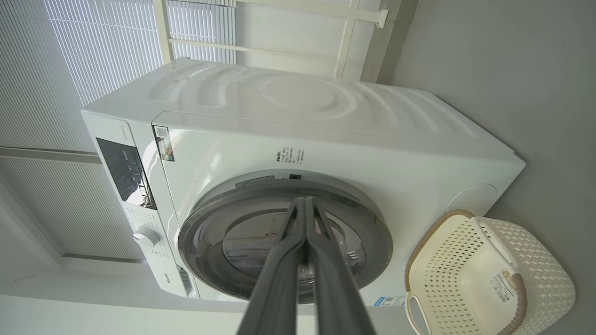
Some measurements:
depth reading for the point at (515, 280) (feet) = 1
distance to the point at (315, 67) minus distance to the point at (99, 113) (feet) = 3
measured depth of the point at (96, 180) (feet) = 5
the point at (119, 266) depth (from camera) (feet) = 7
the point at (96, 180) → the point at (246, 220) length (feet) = 6
